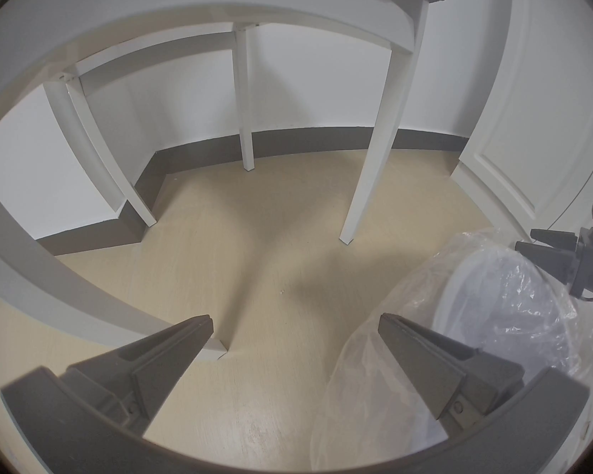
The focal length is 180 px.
### How far does the camera sit from point 270,127? Say it as you would aloud.
Fifty-two centimetres.

### Find which of point 301,151 and point 265,377 lies farther from the camera.
Point 301,151.

### For point 289,70 and point 347,292, whose distance to the camera is larger?
Point 289,70.

### Distance of point 284,103 from the lens? Say it as you would aloud.
Forty-six centimetres.

### the depth at point 393,109? Say it as you would aloud.
Seventeen centimetres.

### Estimate the distance that separates point 270,127 and point 301,151. Say it as you would aloud.
Fourteen centimetres.

### Next, the distance between point 284,103 and point 289,70. Say it as you would aloud.
Ten centimetres.

